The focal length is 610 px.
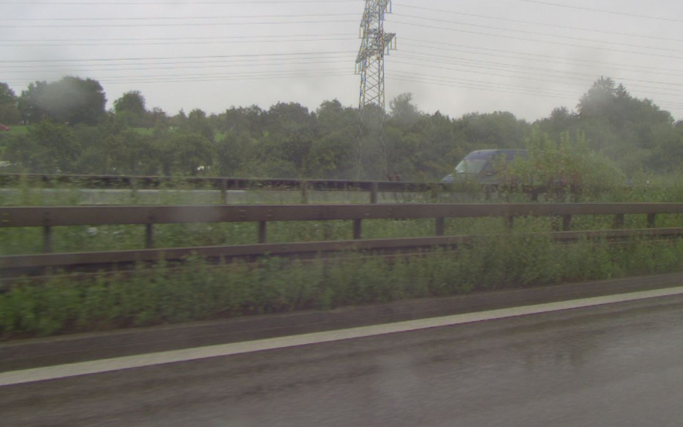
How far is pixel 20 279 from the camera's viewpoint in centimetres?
552

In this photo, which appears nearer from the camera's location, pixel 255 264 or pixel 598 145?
pixel 255 264

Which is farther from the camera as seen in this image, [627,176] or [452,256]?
[627,176]

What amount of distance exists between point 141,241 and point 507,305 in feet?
13.8

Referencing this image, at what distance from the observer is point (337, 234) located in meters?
8.02

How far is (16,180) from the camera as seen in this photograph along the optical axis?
7.16 metres

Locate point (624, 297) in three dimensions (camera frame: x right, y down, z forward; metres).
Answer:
(4.55, 1.30, 9.86)

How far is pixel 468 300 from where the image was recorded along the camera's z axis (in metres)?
7.77

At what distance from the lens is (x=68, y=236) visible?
677cm

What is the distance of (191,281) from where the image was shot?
20.0 ft

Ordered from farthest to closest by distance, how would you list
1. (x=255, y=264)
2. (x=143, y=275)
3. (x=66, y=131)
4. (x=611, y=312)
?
(x=66, y=131) > (x=611, y=312) > (x=255, y=264) > (x=143, y=275)

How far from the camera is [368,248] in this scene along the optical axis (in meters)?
7.28

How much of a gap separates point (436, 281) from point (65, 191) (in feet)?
14.7

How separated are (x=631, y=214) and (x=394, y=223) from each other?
496 centimetres

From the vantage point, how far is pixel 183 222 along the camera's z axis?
301 inches

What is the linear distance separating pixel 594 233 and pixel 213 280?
19.9 feet

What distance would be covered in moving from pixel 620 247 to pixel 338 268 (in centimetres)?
539

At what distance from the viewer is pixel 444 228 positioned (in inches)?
360

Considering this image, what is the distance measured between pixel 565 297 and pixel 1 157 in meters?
6.70

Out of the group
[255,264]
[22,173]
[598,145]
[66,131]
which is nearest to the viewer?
[255,264]

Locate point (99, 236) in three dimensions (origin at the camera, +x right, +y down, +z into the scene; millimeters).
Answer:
(-2741, 252, 6931)

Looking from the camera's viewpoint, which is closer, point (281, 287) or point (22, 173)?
point (281, 287)

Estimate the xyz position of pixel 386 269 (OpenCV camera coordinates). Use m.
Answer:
(0.54, 0.63, 7.31)
